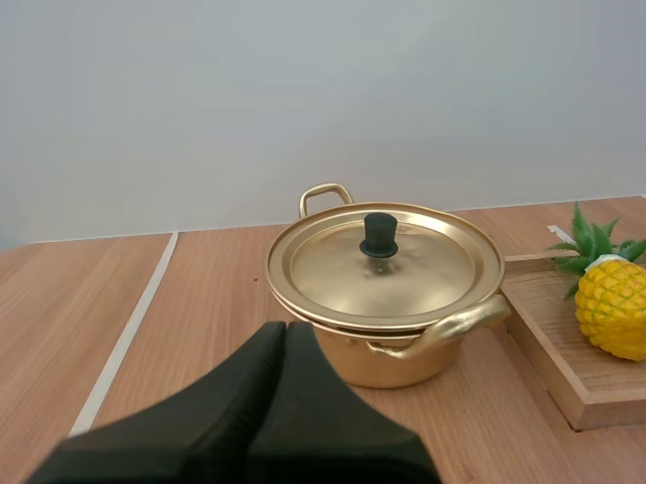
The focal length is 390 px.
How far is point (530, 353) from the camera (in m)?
0.285
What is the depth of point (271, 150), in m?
0.450
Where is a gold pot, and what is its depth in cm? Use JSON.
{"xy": [389, 303], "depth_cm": 24.2}
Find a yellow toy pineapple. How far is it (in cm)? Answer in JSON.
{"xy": [610, 303], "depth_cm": 25.5}
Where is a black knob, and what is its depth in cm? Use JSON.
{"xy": [379, 233], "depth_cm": 27.3}
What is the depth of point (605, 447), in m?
0.230
